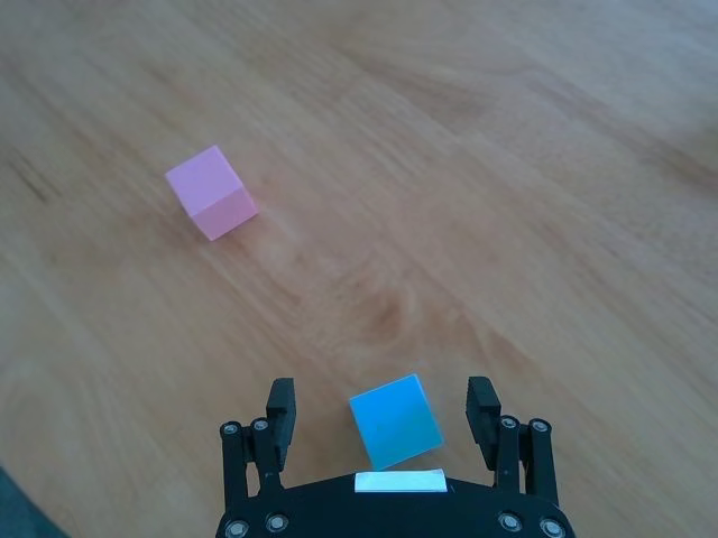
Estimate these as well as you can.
Prompt: Pick the farther one: the point at (569, 415) or the point at (576, 168).
Response: the point at (576, 168)

Prompt: The point at (152, 43) and the point at (642, 277): which one is nearer to the camera?
Response: the point at (642, 277)

Prompt: need distance the point at (642, 277) to the point at (112, 275)
Answer in millimetres.
Response: 278 millimeters

Prompt: Give me the depth of the point at (112, 275). Answer in millimetres.
Response: 237 millimeters

Prompt: Taking depth into account, what's the distance between the point at (324, 169) and the point at (569, 415) in millimetres?
Response: 179 millimeters

